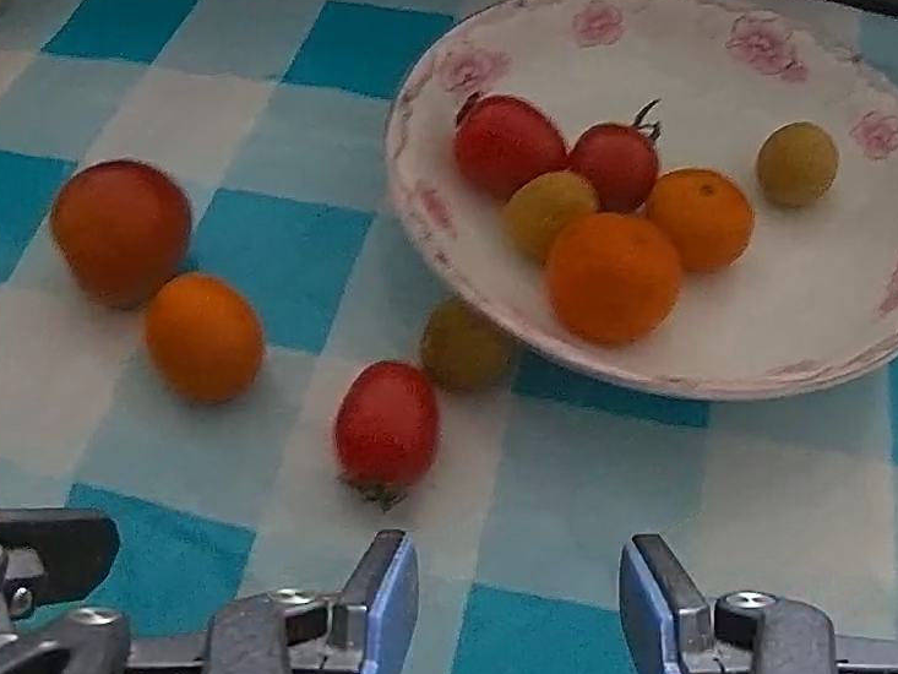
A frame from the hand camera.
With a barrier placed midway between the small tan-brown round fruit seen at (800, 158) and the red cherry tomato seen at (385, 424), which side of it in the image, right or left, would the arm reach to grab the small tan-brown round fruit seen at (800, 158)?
right
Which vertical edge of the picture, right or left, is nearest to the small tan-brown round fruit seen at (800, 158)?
right
